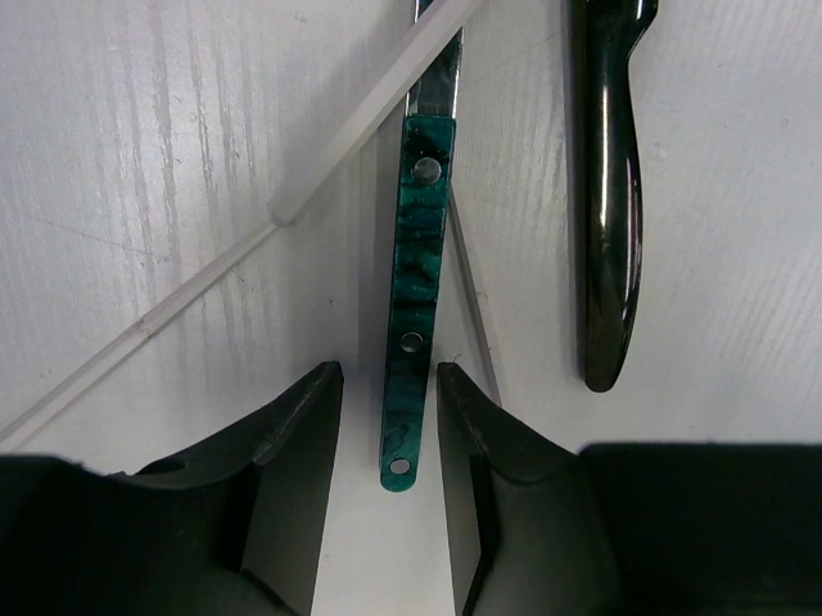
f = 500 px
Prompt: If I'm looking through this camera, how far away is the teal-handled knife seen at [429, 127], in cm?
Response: 11.5 cm

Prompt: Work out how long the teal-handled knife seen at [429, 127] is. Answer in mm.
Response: 126 mm

